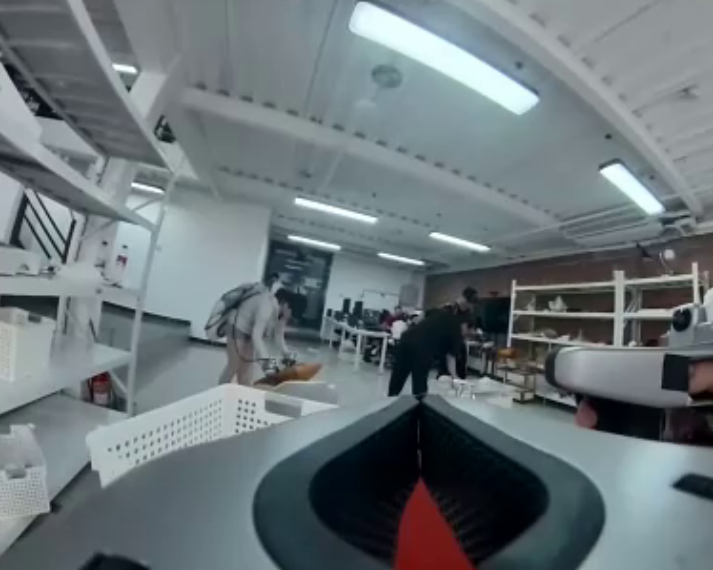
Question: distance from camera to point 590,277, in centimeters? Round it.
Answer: approximately 366 centimeters

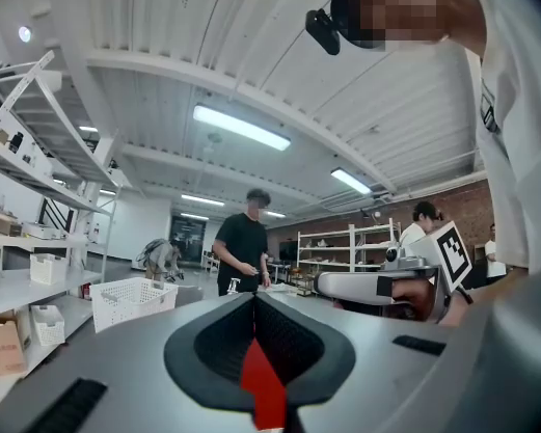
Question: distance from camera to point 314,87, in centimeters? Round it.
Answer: approximately 150 centimeters

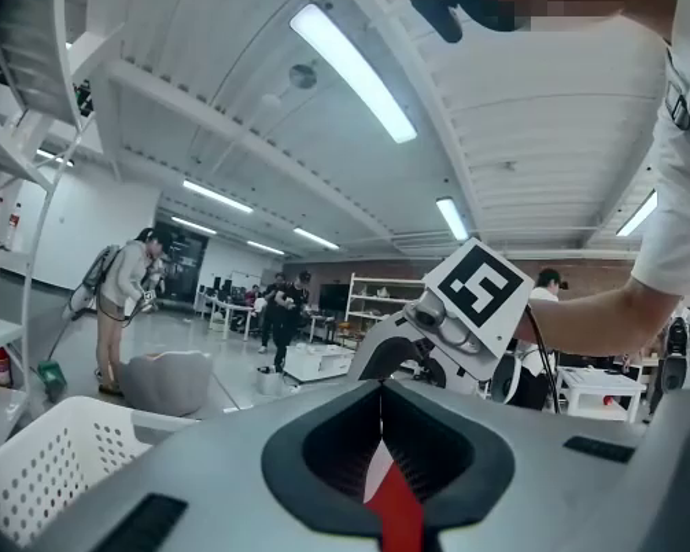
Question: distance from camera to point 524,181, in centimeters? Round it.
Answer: approximately 193 centimeters

